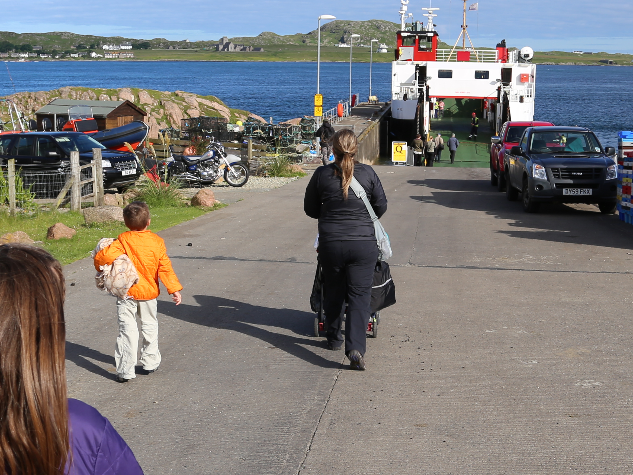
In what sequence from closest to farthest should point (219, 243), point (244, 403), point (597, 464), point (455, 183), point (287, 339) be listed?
point (597, 464), point (244, 403), point (287, 339), point (219, 243), point (455, 183)

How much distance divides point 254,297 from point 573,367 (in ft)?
13.1

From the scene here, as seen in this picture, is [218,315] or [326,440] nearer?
[326,440]

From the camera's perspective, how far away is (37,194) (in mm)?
20482

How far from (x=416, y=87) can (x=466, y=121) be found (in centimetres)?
555

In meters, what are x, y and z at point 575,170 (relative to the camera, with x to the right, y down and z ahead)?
(4.98, -1.29, 18.45)

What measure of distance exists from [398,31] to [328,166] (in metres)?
37.0

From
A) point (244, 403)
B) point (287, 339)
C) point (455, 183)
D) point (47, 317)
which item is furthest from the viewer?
point (455, 183)

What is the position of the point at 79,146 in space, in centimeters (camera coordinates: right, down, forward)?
(-566, -218, 2293)

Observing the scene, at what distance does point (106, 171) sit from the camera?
21.5 meters

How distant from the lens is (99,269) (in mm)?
7305

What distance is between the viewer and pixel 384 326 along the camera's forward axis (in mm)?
9186

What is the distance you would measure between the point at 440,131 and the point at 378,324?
33.2 metres

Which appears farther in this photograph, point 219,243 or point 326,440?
point 219,243

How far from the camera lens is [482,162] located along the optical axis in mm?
35538

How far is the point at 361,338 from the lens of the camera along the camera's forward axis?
7583 mm

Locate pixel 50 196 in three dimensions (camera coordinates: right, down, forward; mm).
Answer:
(-5673, -887, 20592)

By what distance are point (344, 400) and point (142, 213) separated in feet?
6.70

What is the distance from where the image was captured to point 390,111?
130ft

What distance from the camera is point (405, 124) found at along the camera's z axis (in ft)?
129

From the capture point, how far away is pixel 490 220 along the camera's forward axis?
18.1 meters

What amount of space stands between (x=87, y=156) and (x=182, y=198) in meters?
3.25

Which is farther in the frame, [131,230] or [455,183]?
[455,183]
